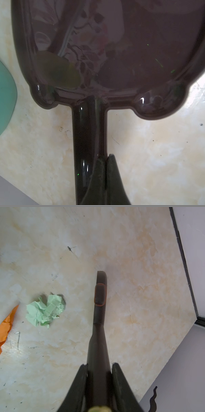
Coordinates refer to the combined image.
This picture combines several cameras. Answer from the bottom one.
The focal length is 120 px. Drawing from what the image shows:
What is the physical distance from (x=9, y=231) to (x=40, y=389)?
303 millimetres

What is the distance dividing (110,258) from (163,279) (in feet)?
0.68

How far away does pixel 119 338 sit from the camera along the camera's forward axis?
346mm

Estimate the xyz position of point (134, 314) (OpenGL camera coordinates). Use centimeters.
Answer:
(9.5, -1.3, -35.1)

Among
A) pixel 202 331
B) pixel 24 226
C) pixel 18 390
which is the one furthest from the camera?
pixel 202 331

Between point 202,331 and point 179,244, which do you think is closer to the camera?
point 179,244

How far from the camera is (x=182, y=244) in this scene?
15.93 inches

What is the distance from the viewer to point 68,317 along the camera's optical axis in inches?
10.00

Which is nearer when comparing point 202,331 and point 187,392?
point 187,392

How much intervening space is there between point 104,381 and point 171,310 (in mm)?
449

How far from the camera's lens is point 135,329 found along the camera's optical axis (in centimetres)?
36.9

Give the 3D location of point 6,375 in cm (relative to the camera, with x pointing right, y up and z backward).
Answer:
(-18.8, -12.1, -22.5)

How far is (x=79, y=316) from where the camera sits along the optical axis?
10.48 inches

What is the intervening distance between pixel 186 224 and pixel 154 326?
0.32 meters

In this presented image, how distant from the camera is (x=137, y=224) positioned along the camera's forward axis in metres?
0.28

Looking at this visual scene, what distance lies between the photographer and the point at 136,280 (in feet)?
1.05

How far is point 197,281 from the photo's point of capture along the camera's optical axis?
473mm

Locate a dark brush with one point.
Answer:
(101, 292)

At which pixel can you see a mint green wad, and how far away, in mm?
[45, 310], 222 mm
